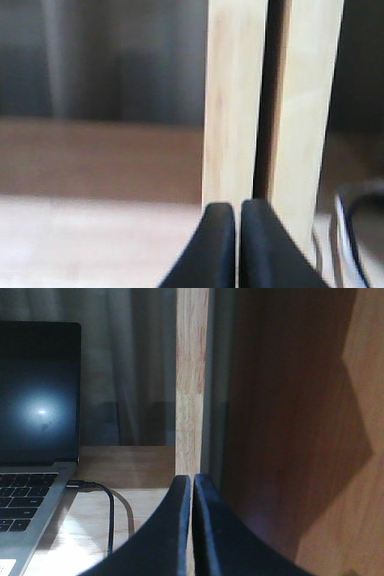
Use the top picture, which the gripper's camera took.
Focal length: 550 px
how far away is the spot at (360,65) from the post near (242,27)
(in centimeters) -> 43.3cm.
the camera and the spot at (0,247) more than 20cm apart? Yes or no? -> Yes.
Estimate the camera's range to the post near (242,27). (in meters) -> 0.149m.
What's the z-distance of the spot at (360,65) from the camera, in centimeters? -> 54.8cm.
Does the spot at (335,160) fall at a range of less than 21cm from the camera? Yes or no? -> No.
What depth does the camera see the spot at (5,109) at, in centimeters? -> 59.5cm.
